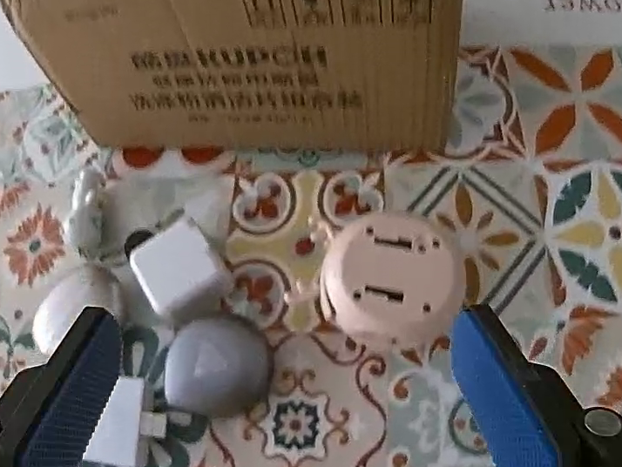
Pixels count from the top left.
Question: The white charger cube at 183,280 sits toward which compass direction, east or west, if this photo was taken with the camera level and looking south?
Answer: east

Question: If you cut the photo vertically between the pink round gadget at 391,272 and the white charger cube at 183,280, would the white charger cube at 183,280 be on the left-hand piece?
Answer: yes

